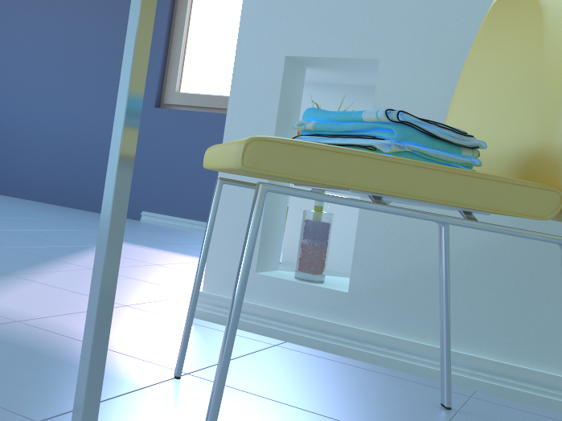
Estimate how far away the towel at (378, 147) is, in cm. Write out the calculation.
Opposite edges: (299, 135), (481, 165)
Actual size ≈ 25.4 cm
Apparent size = √((481 − 299)² + (165 − 135)²) = 184 px
Focal length ≈ 710 px
Depth = focal length × actual size ÷ apparent size = 710 × 25.4 ÷ 184 = 98.0 cm
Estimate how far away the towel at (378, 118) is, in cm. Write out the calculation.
Opposite edges: (304, 113), (485, 143)
Actual size ≈ 25.5 cm
Apparent size = √((485 − 304)² + (143 − 113)²) = 183 px
Depth = focal length × actual size ÷ apparent size = 710 × 25.5 ÷ 183 = 98.9 cm
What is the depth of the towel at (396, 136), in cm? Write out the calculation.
Opposite edges: (292, 126), (476, 150)
Actual size ≈ 25.6 cm
Apparent size = √((476 − 292)² + (150 − 126)²) = 186 px
Depth = focal length × actual size ÷ apparent size = 710 × 25.6 ÷ 186 = 97.7 cm
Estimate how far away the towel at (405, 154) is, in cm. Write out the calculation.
Opposite edges: (337, 142), (478, 165)
Actual size ≈ 19.9 cm
Apparent size = √((478 − 337)² + (165 − 142)²) = 143 px
Depth = focal length × actual size ÷ apparent size = 710 × 19.9 ÷ 143 = 98.8 cm
